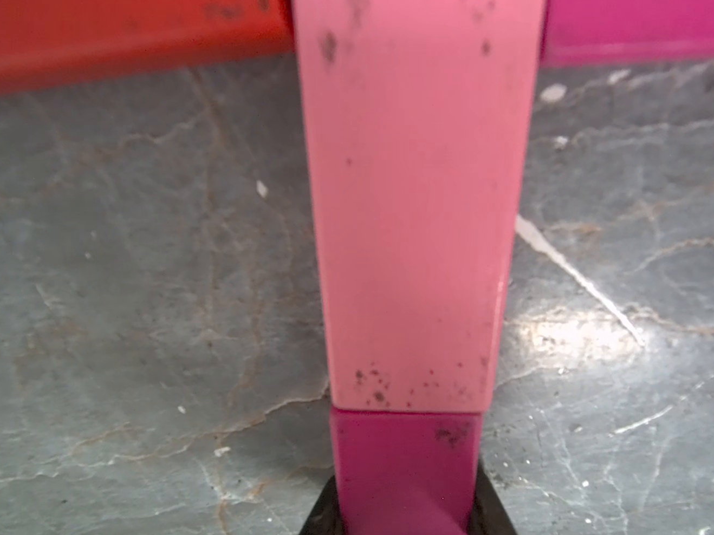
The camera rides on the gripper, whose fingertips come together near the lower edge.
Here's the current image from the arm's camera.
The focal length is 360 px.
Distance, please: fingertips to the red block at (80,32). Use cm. Approx. 10.3 centimetres.
